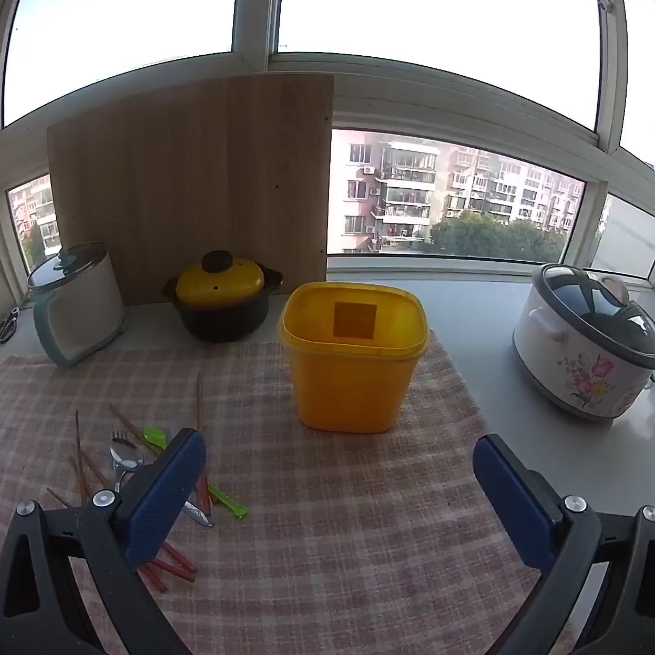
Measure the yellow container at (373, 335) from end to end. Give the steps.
Real size ≈ 16.9 cm
Edge pixels: (347, 431), (356, 283)
Size in the image = √((356 − 347)² + (431 − 283)²) = 148 px
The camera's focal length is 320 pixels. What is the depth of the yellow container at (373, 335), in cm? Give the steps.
Depth = focal length × real size / size in the image = 320 × 16.9 / 148 = 36.5 cm
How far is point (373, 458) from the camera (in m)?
0.346
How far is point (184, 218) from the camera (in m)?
0.497
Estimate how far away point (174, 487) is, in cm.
7.9
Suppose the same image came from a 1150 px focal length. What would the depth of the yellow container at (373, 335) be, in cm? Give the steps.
Depth = focal length × real size / size in the image = 1150 × 16.9 / 148 = 131.3 cm
